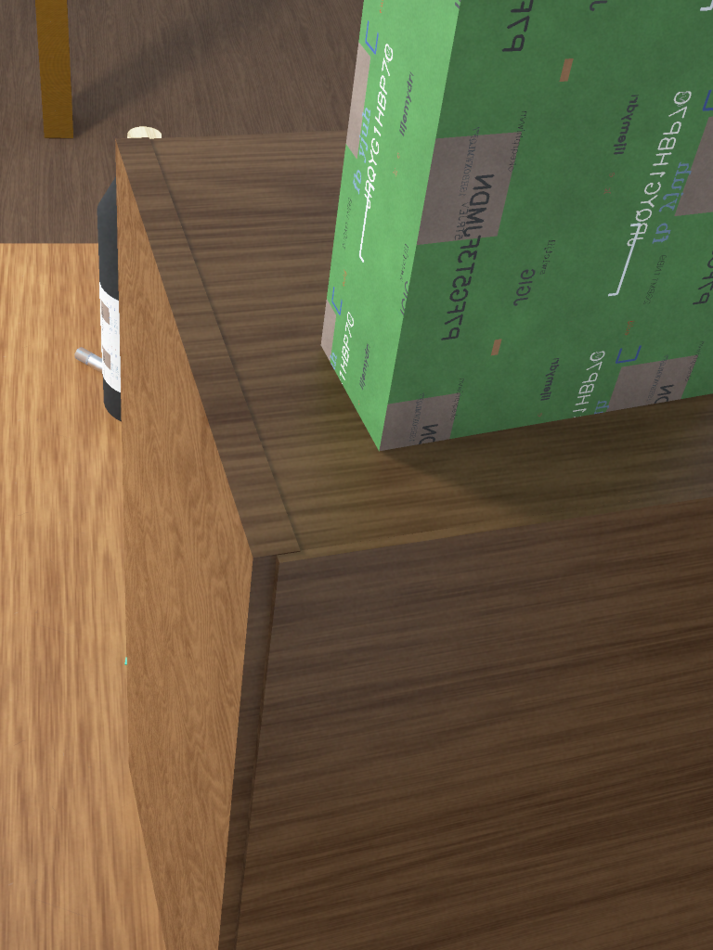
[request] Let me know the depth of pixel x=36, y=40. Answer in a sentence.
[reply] That's 329.4 centimetres.
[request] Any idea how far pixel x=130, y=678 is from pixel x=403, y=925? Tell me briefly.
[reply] Approximately 30.2 centimetres.
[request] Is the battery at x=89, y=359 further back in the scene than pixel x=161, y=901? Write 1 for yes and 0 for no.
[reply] 1
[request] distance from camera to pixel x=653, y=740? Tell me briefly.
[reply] About 57.4 centimetres.
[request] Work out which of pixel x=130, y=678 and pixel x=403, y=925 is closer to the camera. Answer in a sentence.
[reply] Pixel x=403, y=925 is in front.
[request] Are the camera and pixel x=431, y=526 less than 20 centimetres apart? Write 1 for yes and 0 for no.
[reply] 0
